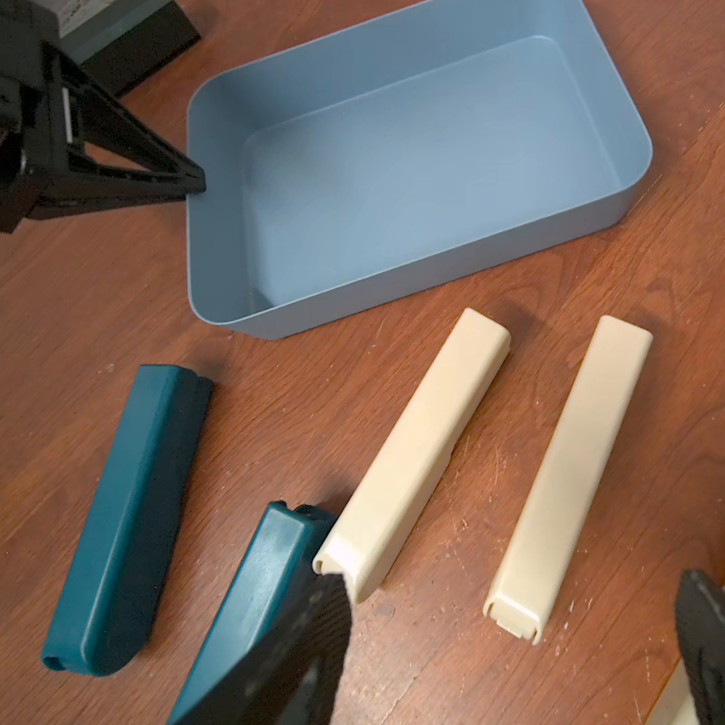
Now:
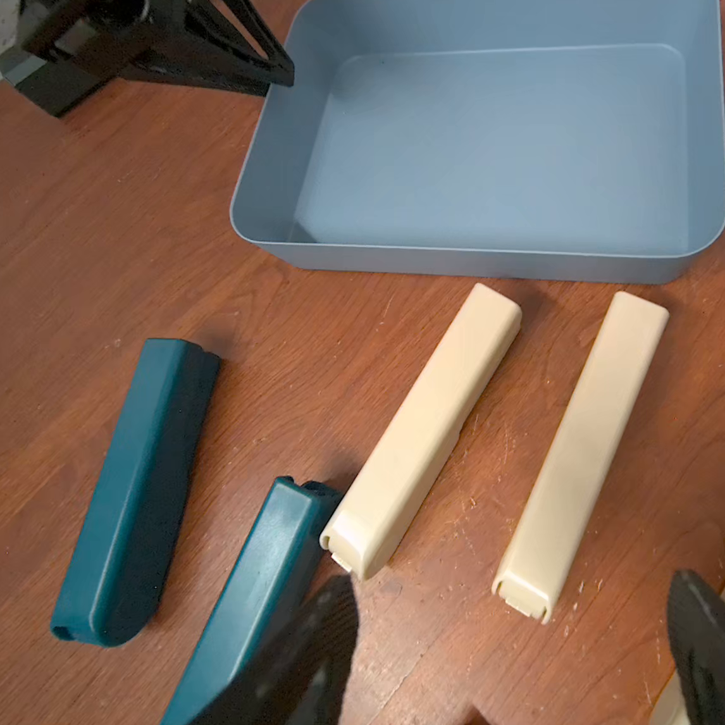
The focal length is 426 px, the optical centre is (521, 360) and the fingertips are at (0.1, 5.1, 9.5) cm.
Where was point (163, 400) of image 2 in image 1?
[156, 427]
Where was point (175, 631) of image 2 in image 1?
[167, 658]
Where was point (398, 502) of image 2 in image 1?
[391, 523]
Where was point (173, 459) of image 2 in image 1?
[166, 483]
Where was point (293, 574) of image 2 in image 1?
[286, 599]
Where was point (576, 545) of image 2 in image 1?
[566, 563]
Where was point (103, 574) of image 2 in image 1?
[95, 603]
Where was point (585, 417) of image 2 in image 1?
[573, 437]
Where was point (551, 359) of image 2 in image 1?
[540, 379]
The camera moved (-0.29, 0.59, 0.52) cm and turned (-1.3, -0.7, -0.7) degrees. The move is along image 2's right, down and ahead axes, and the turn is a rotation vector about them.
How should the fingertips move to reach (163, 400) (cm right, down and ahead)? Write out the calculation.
Match in image 1: (156, 427)
Lens distortion: small, but non-square pixels can throw off triangulation
Depth by eye ≈ 22.7 cm
Right of the camera = (x − centre x) × depth / focal length = (163 − 521) × 22.7 / 426 = -19.1 cm
Down from the camera = (y − centre y) × depth / focal length = (400 − 360) × 22.7 / 426 = 2.1 cm
Offset = (right, down, depth) − fingertips = (-19.1, 2.1, 22.7) − (0.1, 5.1, 9.5) = (-19.2, -3.0, 13.2) cm
Between the fingers? no
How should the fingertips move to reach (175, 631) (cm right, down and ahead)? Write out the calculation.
Match in image 1: (167, 658)
Lens distortion: small
Without the rotation = (167, 658) rotated by (1.3, 0.7, 0.7) degrees = (178, 637)
Disparity in y = 637 − 631 = 6 px, too small to triangulate
Depth by eye ≈ 22.2 cm
Right of the camera ≈ -18.1 cm
Down from the camera ≈ 13.2 cm
Offset = (right, down, depth) − fingertips = (-18.1, 13.2, 22.2) − (0.1, 5.1, 9.5) = (-18.2, 8.1, 12.7) cm
Between the fingers? no
